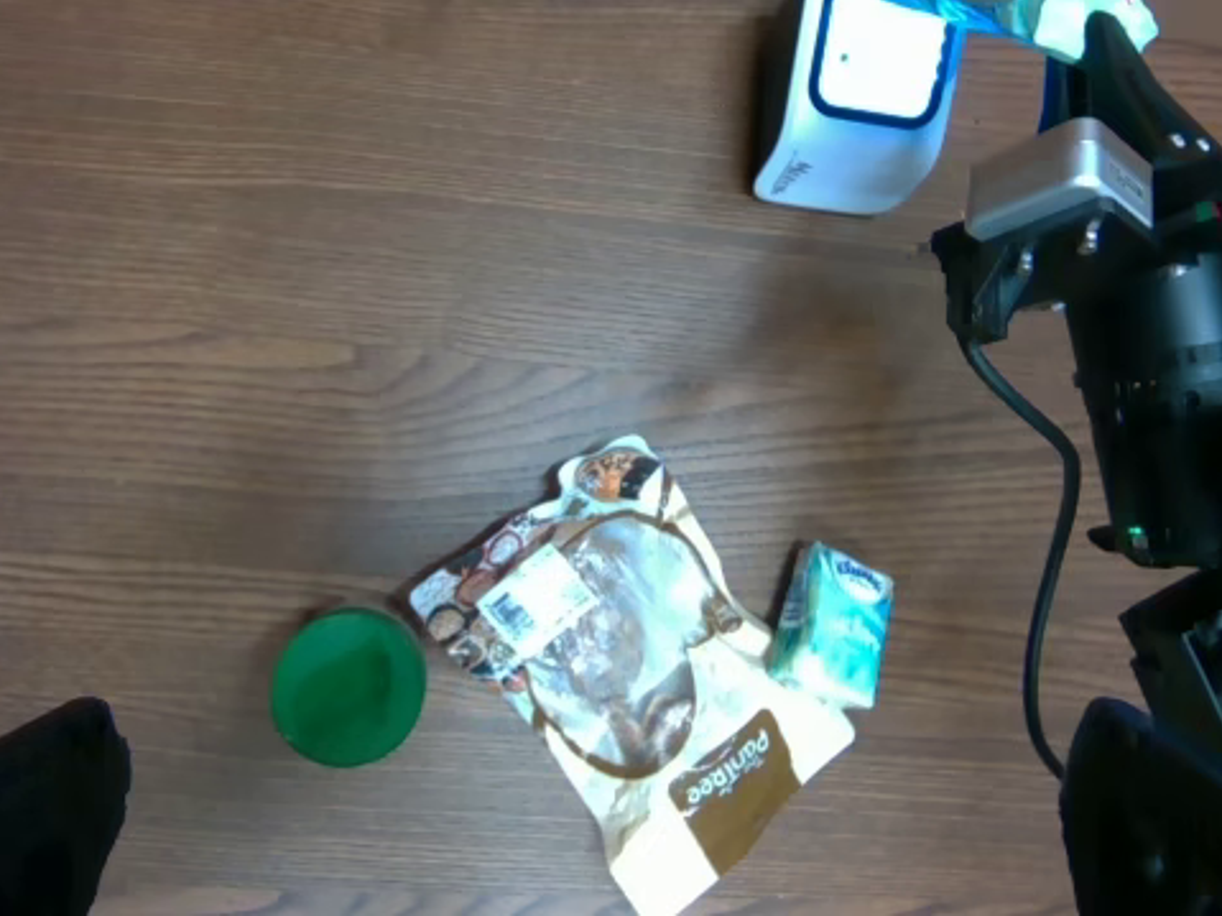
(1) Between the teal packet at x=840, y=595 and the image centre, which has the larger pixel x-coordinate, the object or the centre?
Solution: the object
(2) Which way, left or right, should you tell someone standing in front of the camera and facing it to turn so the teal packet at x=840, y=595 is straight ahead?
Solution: left
